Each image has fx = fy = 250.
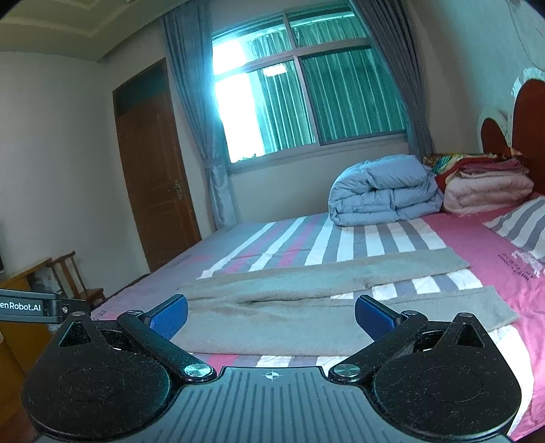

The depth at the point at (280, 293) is 0.7 m.
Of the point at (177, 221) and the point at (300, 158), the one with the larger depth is the point at (177, 221).
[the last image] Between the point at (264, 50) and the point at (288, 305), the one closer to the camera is the point at (288, 305).
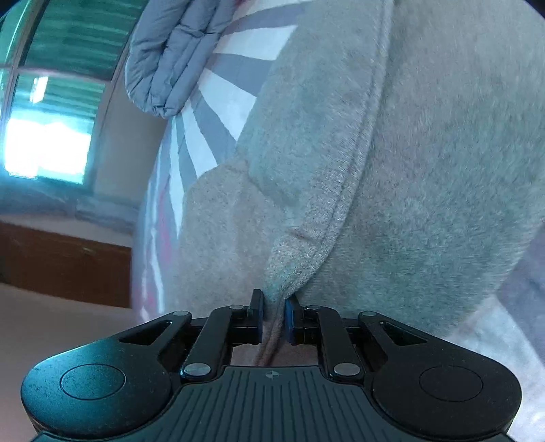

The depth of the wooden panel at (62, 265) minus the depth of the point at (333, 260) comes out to 1.5 m.
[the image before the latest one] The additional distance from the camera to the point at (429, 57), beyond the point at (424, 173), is 0.4 m.
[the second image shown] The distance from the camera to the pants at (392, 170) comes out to 0.1 m.
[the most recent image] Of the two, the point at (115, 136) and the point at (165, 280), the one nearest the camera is the point at (165, 280).
